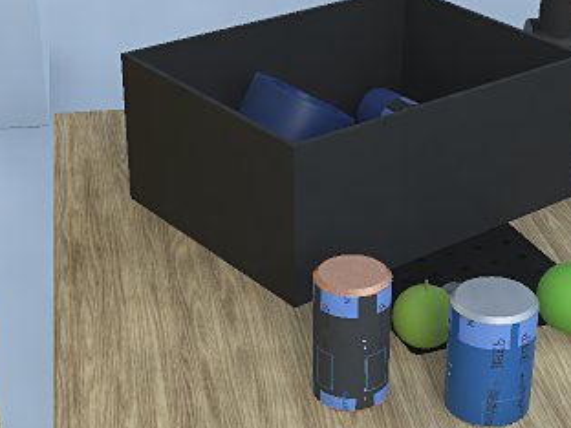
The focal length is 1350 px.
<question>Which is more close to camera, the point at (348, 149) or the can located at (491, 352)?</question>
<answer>the can located at (491, 352)</answer>
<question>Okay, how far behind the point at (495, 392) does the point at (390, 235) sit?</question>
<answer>0.25 m</answer>
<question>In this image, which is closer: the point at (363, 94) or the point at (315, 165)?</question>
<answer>the point at (315, 165)</answer>
